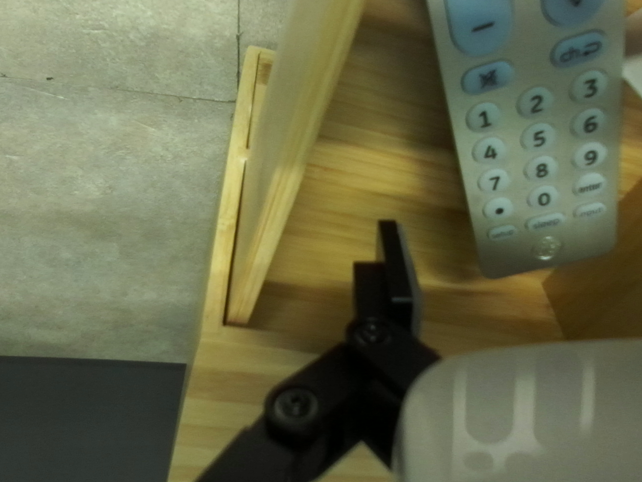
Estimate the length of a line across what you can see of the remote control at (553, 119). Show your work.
Actual size ≈ 4.8 cm
Opposite edges: (451, 119), (620, 119)
Size in the image = 620 − 451 = 169 px
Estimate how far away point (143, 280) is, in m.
0.394
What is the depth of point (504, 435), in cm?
6.9
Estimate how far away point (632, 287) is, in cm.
19.7
